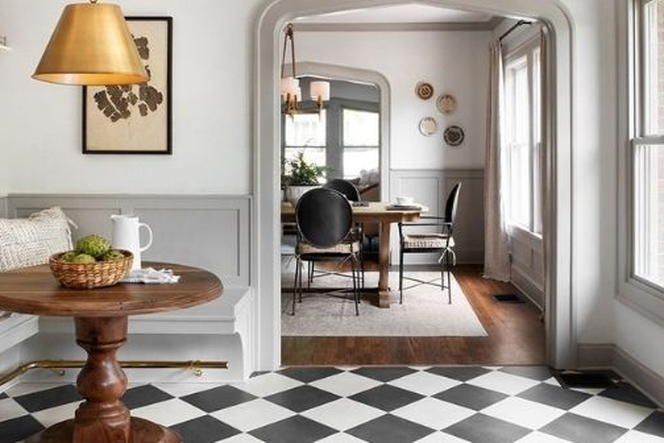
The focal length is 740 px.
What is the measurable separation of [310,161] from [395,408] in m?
7.90

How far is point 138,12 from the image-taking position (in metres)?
4.33

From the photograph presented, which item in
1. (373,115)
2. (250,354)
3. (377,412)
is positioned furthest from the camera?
(373,115)

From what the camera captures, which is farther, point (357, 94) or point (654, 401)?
point (357, 94)

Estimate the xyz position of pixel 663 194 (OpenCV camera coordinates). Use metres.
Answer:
(1.73, -0.14, 3.85)

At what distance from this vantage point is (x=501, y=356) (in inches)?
184

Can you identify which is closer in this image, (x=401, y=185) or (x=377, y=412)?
(x=377, y=412)

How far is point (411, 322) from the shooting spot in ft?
18.6

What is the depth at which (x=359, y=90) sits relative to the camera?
38.5 feet

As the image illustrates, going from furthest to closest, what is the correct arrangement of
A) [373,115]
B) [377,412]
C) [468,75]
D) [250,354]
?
[373,115], [468,75], [250,354], [377,412]

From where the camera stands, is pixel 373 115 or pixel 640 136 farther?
pixel 373 115

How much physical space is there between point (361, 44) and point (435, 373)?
511 centimetres

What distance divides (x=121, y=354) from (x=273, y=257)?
3.32 feet

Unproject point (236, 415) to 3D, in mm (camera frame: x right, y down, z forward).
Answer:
(-464, 944, 3597)

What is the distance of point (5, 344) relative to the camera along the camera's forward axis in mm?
3643

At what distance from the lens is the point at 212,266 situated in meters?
4.40

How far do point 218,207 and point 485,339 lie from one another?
6.88 feet

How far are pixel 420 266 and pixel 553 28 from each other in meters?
4.53

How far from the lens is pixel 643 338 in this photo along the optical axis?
3949 mm

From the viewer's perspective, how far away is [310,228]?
19.7ft

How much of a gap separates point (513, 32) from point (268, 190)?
394cm

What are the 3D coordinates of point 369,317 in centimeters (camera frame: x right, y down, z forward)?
(30, 76, 589)

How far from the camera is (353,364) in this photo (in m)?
4.51
